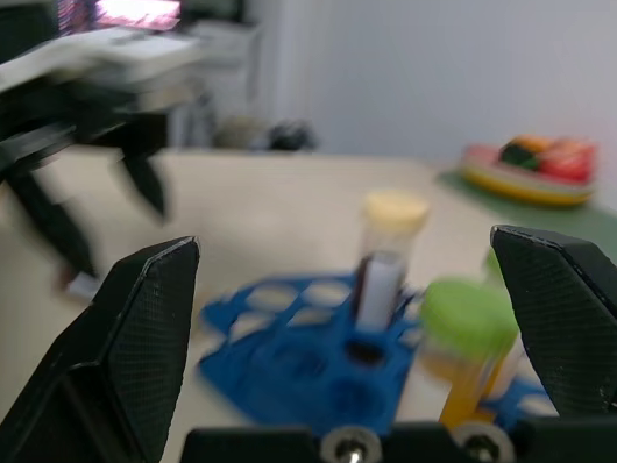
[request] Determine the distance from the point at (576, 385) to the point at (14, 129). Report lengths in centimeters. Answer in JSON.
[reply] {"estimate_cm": 25.3}
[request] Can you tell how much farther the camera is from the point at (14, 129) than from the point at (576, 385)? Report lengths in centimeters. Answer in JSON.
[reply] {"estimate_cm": 15.2}
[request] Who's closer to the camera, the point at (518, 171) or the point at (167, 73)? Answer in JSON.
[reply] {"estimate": "point at (167, 73)"}
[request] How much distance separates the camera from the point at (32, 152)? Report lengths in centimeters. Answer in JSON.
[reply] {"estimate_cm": 22.5}
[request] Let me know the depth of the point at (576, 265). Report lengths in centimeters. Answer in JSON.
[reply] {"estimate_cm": 7.5}
